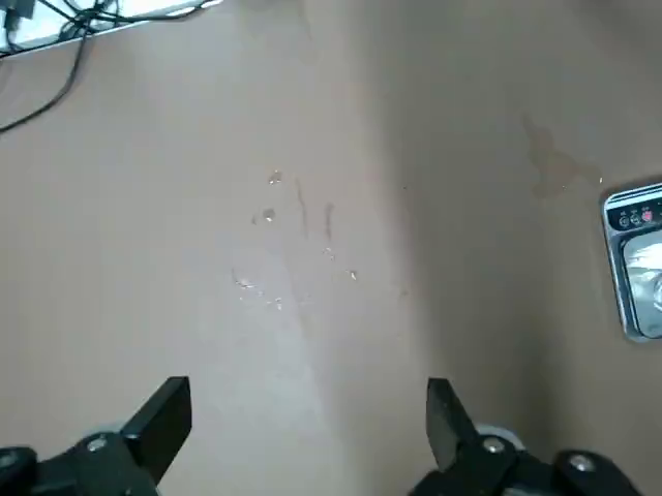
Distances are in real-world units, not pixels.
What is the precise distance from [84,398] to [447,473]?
0.678m

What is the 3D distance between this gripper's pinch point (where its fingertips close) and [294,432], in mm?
489

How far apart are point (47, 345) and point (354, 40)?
62.4cm

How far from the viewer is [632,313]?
1.731 feet

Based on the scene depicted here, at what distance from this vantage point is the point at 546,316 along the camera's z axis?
0.558 metres

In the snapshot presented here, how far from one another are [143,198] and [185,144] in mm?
99

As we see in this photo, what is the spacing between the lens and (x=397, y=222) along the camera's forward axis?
553 mm

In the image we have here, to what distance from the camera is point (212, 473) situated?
60.5 centimetres

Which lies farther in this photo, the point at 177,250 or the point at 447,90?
the point at 177,250

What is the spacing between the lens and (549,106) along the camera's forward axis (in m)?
0.530

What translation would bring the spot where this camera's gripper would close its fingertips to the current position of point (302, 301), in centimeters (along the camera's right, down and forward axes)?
(-3.5, 1.7, 41.5)

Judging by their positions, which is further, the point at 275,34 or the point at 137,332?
the point at 137,332

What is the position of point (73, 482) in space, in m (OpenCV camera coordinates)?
(-0.054, 0.048, 0.083)

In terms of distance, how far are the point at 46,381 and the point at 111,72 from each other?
1.524ft

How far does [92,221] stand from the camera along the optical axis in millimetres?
571

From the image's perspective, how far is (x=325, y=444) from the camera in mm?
593

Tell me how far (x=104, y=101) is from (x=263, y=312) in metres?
0.368

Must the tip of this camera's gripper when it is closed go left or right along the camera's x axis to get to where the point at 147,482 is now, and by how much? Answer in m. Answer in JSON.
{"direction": "left", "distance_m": 0.029}

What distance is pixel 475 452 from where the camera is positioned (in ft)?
0.308

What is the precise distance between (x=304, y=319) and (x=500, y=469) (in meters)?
0.495

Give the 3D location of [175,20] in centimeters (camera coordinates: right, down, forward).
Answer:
(-21.5, -31.9, 54.2)

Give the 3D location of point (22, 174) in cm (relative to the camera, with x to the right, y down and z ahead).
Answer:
(-44.4, -11.4, 56.8)

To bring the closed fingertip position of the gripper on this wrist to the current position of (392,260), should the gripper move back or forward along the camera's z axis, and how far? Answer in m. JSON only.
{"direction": "forward", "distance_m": 0.403}

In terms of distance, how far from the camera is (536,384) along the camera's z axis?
1.868 ft
